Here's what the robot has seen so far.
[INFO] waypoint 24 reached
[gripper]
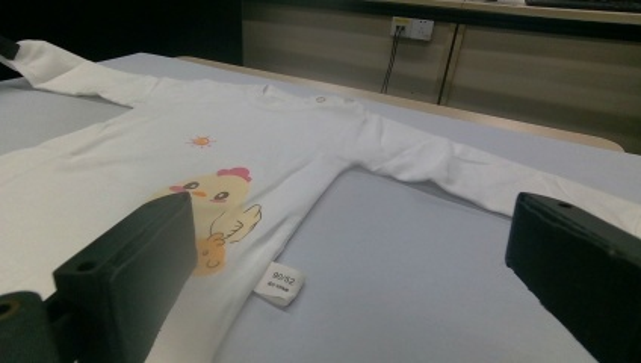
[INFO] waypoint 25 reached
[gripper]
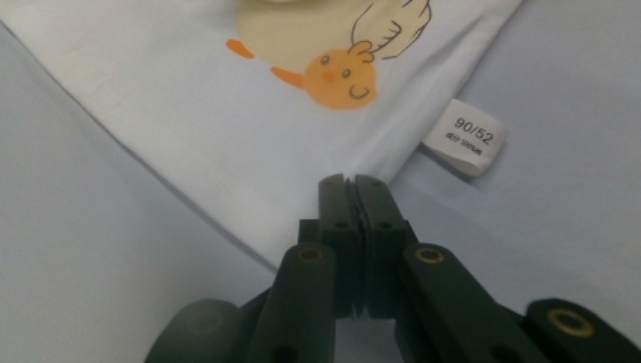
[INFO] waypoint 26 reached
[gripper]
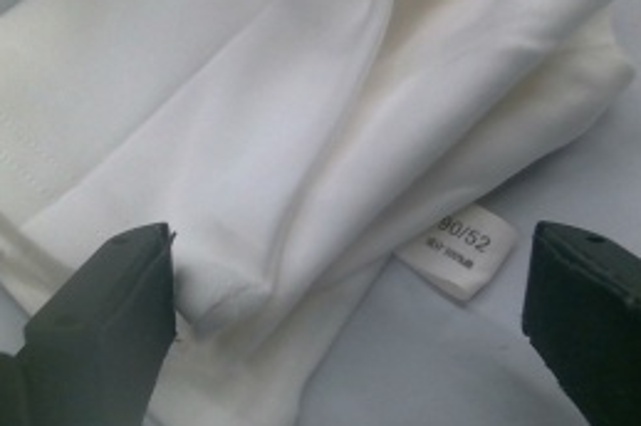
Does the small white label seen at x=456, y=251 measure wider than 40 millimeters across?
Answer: Nope.
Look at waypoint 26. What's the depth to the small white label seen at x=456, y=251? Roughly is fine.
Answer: I'd say 132 millimeters.
